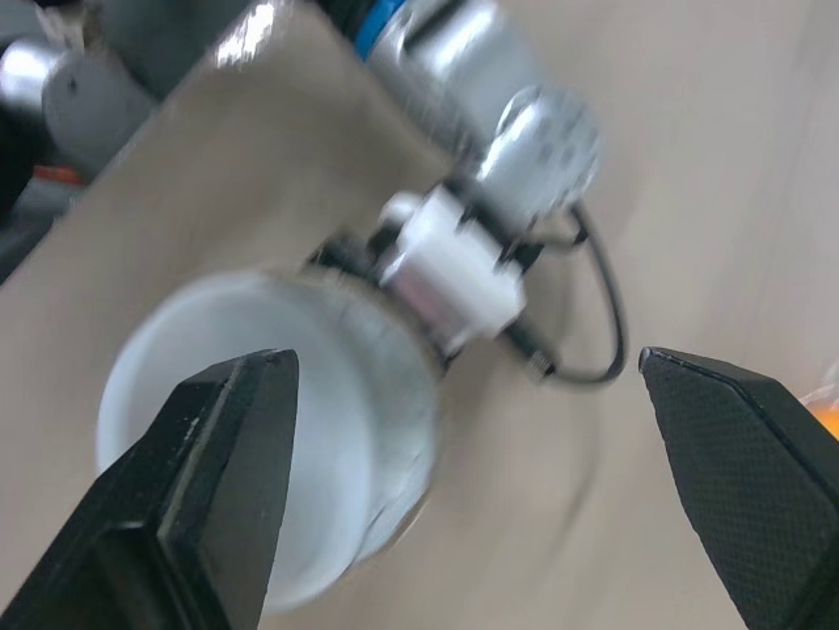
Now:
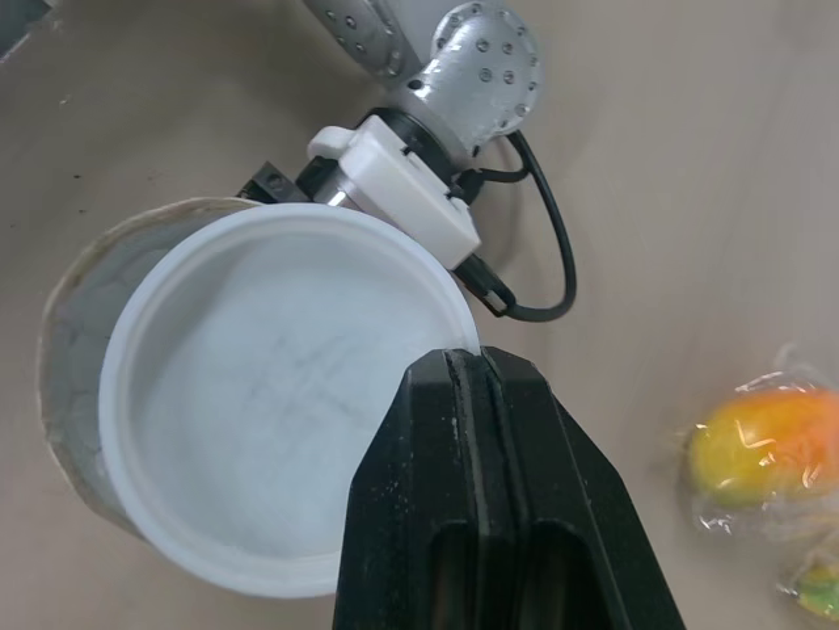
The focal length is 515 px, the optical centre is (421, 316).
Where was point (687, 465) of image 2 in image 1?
hidden
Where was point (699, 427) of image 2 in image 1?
hidden
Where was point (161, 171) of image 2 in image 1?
[255, 235]
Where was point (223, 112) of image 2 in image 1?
[305, 179]
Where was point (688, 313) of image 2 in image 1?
[736, 335]
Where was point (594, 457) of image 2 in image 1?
on the gripper
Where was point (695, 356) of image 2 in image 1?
hidden
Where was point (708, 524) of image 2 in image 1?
hidden
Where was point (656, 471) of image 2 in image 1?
hidden
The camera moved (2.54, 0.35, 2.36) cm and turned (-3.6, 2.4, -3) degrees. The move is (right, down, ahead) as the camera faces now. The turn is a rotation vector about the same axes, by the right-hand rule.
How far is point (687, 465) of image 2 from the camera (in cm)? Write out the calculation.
Match in image 1: hidden, so can't triangulate
Estimated depth ≈ 31.7 cm
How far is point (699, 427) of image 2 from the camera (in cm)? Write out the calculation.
Match in image 1: hidden, so can't triangulate
Estimated depth ≈ 31.9 cm
